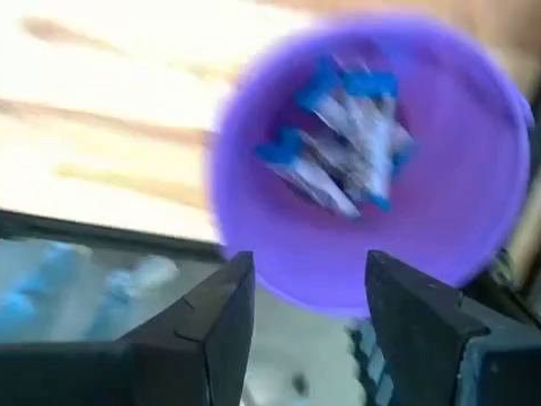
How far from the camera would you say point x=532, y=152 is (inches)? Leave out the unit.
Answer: 10.3
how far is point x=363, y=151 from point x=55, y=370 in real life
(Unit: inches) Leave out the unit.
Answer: 8.9
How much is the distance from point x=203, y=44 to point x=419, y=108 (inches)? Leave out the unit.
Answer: 6.1
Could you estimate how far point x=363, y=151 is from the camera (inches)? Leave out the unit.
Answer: 9.4
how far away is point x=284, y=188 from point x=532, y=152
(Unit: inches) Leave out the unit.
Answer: 7.3
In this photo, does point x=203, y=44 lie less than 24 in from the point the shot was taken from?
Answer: Yes
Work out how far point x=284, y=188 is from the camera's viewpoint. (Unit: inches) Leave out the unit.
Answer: 10.4
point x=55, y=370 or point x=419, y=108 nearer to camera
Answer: point x=55, y=370
